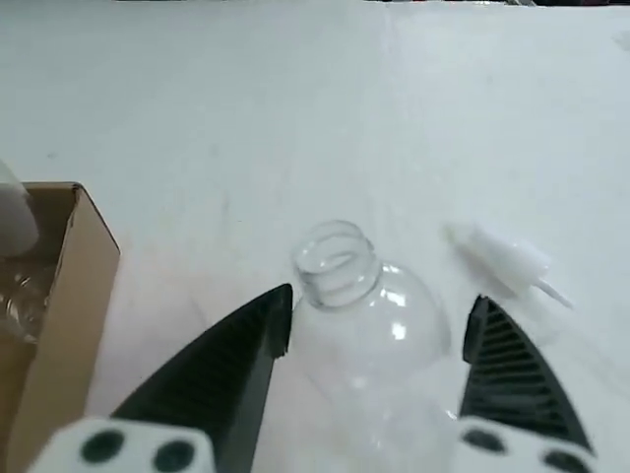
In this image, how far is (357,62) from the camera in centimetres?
36.1

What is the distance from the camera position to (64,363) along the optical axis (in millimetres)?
174

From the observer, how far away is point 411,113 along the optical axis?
1.070 feet

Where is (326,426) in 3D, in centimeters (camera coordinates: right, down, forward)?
(0.1, 8.5, 19.9)

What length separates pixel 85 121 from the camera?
0.305 m

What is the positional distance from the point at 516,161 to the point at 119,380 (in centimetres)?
27.2

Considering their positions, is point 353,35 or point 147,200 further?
point 353,35

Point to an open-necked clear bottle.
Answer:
[359, 306]

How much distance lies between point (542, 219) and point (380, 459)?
0.174 meters

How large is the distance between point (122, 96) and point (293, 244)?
0.180 metres

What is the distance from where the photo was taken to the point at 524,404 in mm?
83

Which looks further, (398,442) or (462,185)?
(462,185)

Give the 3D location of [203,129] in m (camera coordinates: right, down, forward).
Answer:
(-0.083, -0.074, 0.306)

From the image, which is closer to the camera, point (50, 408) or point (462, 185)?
point (50, 408)

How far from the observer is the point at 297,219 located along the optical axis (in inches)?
10.43

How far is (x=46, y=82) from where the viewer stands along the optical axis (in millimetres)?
328

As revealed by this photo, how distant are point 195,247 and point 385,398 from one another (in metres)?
0.129

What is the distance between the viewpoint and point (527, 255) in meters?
0.244
